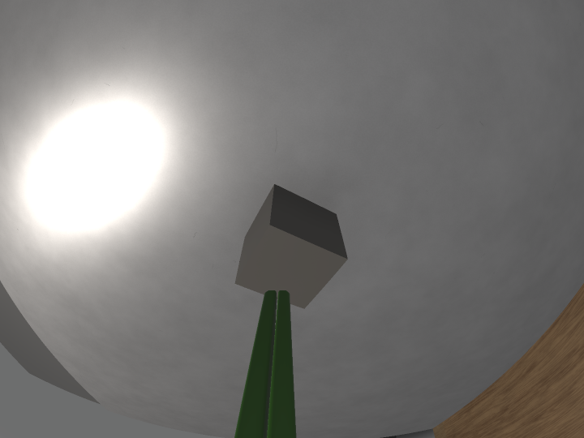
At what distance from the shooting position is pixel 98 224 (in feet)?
0.660

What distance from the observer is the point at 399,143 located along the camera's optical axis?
0.554 ft

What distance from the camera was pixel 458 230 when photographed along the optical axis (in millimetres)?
206

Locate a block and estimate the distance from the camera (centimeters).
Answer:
[291,248], 15.2 centimeters

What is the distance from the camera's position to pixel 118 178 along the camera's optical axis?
18.0 centimetres

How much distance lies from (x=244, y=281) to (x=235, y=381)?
0.259 metres

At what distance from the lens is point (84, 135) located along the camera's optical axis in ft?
0.525

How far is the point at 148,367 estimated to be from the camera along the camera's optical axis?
332 millimetres

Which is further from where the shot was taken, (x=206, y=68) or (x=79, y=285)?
(x=79, y=285)

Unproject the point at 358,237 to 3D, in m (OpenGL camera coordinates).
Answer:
(0.049, -0.014, -0.208)

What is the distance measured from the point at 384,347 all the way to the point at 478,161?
0.227 metres

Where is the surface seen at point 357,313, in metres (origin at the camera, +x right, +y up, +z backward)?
(0.062, -0.090, -0.257)

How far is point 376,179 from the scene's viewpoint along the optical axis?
0.183 m

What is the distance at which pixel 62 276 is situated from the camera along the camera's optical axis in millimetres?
239

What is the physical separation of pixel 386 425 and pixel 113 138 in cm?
69.5

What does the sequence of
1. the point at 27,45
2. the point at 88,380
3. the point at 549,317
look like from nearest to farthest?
the point at 27,45
the point at 549,317
the point at 88,380

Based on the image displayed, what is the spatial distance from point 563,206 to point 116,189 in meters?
0.405

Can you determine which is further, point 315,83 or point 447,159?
point 447,159
